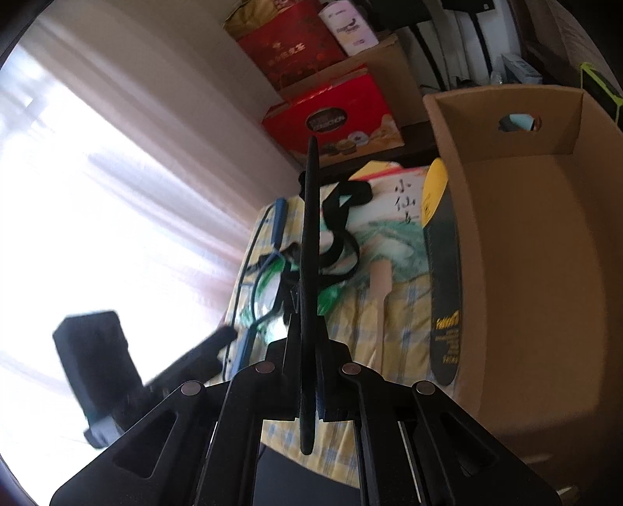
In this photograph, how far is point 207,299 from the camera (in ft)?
1.984

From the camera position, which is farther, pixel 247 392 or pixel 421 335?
pixel 421 335

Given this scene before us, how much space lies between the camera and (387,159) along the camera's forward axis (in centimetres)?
59.5

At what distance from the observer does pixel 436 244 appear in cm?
20.8

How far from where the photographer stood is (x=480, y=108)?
0.571 feet

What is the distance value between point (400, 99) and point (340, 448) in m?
0.747

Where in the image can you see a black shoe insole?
[310, 241]

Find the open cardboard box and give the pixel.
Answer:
(545, 253)

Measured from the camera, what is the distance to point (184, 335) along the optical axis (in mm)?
557

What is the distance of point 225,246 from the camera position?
556mm

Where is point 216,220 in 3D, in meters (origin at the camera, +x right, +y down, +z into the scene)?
(-0.191, -0.082, 0.487)

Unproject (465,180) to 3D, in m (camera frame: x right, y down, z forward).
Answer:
(0.114, -0.056, 0.137)

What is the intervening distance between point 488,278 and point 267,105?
2.276ft

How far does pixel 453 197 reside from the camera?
0.138m

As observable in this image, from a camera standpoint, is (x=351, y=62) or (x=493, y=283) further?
(x=351, y=62)

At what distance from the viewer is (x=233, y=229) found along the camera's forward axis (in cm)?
52.3

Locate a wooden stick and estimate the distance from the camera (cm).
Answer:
(380,288), 26.3 cm

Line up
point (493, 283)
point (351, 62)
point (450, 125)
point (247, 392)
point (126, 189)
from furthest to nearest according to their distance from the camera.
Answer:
point (351, 62)
point (126, 189)
point (450, 125)
point (493, 283)
point (247, 392)

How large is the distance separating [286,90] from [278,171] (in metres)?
0.264

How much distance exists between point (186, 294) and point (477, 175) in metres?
0.642
